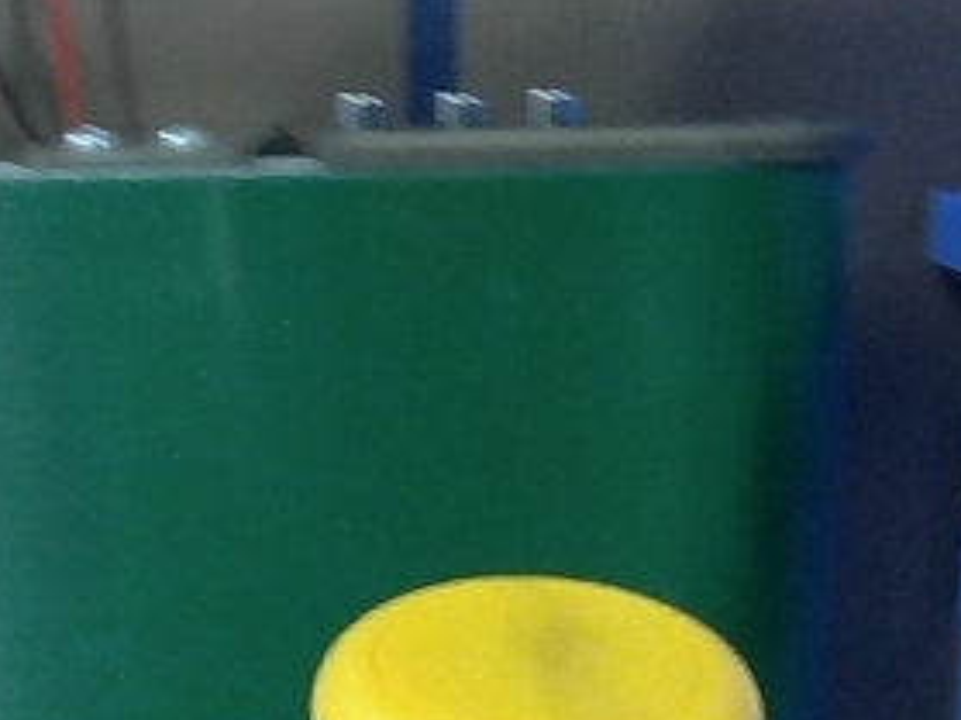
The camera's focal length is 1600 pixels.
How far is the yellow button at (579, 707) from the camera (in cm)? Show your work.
Physical span ≈ 4.1 cm
Opposite edges: (315, 707), (762, 707)
Apparent span = 762 - 315 = 447 px
Depth = focal length × physical span / apparent span = 1600 × 4.1 / 447 = 14.7 cm
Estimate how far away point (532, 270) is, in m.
0.238
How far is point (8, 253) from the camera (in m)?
0.241
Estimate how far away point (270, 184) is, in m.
0.237
